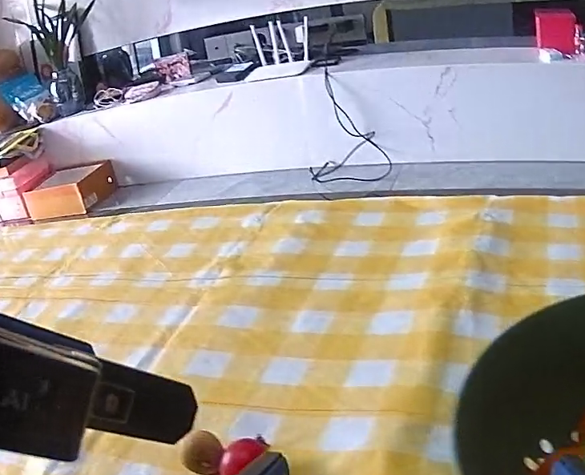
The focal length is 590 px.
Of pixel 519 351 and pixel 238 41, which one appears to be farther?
pixel 238 41

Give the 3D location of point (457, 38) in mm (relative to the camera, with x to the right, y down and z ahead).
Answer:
(508, -663, 1838)

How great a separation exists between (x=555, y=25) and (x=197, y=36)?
124.7 cm

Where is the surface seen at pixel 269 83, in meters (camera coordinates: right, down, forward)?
(-0.083, -0.477, 1.835)

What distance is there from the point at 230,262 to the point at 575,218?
0.32m

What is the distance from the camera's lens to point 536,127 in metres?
1.61

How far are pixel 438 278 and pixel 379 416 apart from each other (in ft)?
0.52

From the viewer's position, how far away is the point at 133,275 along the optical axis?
0.59m

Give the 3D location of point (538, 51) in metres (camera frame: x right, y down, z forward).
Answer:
(0.712, -0.586, 1.659)

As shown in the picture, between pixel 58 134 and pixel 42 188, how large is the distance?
0.22m

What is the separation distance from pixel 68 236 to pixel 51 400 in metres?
0.66

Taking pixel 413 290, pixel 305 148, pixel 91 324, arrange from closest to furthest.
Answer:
pixel 413 290
pixel 91 324
pixel 305 148

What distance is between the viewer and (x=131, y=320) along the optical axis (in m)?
0.51

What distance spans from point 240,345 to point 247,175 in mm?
1584

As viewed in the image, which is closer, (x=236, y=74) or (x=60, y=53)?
(x=236, y=74)

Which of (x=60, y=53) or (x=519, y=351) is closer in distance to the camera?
(x=519, y=351)

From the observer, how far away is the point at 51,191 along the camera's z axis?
2094mm

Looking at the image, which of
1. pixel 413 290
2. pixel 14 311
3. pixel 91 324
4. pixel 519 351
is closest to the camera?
pixel 519 351

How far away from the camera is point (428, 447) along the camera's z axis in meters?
0.31

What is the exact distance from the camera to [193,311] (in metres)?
0.50

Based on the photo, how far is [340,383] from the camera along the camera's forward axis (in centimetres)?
37.8

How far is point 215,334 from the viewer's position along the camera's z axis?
1.518 feet

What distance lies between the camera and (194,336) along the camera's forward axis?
18.37 inches
